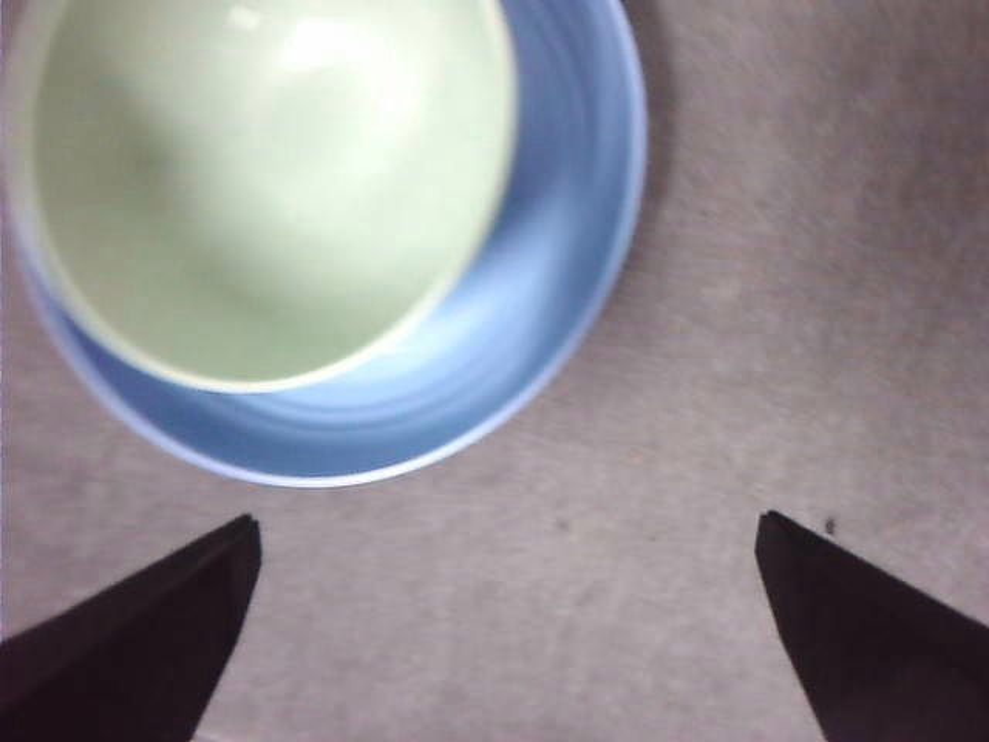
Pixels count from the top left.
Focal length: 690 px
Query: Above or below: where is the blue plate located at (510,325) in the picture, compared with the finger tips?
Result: In the picture, the blue plate located at (510,325) is above the finger tips.
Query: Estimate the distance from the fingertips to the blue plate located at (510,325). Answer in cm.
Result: 10.9 cm in a straight line.
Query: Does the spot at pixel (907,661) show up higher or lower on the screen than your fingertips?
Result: The spot at pixel (907,661) is lower in the picture.
